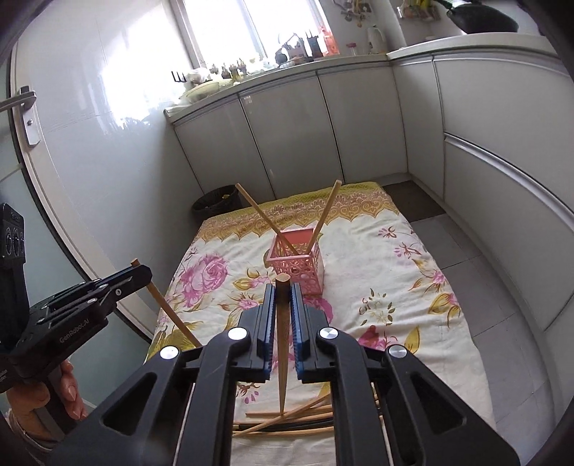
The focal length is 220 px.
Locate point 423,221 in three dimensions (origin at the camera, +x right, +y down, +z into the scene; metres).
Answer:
(0.657, -0.073, 0.888)

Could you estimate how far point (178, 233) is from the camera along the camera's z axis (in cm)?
92.8

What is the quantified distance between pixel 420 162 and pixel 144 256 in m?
1.315

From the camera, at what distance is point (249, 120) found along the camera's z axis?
3.285 ft

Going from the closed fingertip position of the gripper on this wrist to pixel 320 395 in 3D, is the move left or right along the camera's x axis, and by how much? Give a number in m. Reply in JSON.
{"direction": "right", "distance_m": 0.050}

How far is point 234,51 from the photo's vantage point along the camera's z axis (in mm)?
1228

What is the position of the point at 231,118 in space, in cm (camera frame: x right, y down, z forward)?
(-26.5, -60.6, 98.8)

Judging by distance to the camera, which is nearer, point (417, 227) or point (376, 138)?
point (417, 227)

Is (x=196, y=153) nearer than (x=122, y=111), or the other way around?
(x=122, y=111)

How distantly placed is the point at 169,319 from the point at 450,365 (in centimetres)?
54.1

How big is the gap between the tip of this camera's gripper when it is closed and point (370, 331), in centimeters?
23.5

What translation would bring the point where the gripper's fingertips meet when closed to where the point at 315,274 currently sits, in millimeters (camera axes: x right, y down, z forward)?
(52, 24, 230)

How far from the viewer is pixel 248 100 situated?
937mm

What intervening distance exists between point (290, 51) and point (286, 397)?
1.798 metres

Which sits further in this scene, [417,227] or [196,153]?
[196,153]

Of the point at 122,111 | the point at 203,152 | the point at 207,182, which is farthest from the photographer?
the point at 207,182

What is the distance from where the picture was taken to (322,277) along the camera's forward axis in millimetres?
410

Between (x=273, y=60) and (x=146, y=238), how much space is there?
58.13 inches

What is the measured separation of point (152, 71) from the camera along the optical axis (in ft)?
2.637

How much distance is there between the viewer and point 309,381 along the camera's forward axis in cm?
6.3

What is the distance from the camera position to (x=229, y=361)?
2.46 inches

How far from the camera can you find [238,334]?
0.075 metres

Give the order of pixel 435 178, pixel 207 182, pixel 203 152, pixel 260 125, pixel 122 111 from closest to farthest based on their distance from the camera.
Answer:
1. pixel 122 111
2. pixel 435 178
3. pixel 260 125
4. pixel 203 152
5. pixel 207 182

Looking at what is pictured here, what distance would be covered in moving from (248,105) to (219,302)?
94.4 cm

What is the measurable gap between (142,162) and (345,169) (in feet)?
3.329

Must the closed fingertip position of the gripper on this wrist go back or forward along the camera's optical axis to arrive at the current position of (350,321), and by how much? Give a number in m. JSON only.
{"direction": "forward", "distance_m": 0.196}

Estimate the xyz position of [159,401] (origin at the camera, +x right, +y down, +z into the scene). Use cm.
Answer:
(-3.3, 4.4, 4.0)
